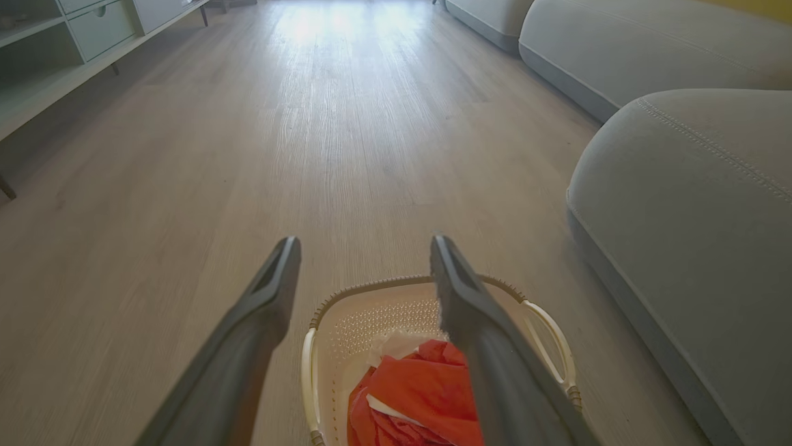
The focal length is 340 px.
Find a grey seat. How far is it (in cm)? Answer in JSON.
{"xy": [704, 210], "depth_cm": 39.9}
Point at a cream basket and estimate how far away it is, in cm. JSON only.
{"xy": [357, 325], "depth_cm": 49.4}
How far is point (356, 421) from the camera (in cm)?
43.1
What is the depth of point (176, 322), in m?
0.60
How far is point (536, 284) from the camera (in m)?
0.66
